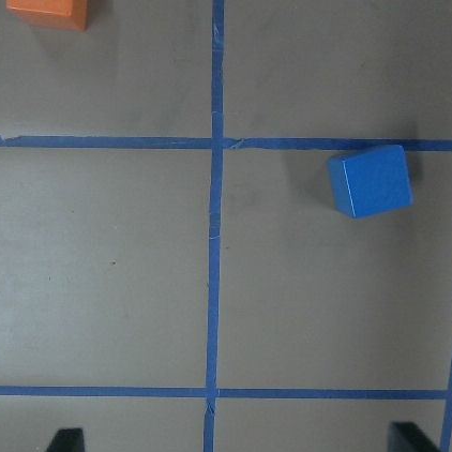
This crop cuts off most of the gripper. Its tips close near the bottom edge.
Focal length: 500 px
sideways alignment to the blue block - 127 mm to the right
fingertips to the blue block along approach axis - 249 mm
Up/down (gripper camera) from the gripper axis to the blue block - Up
